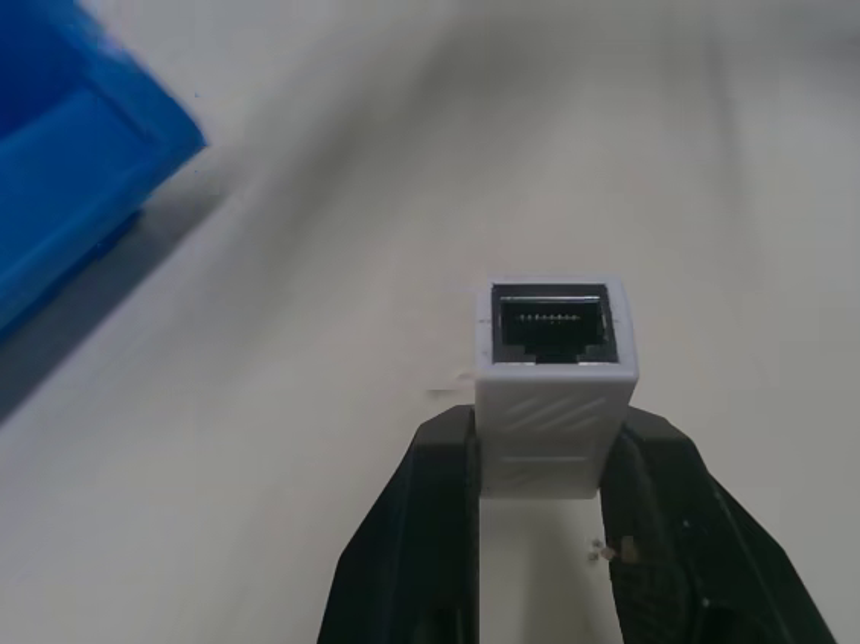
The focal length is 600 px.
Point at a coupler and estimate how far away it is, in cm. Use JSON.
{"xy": [554, 390], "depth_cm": 7.7}
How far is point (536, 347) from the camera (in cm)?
8.1
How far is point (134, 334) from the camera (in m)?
0.172
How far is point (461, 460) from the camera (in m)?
0.075
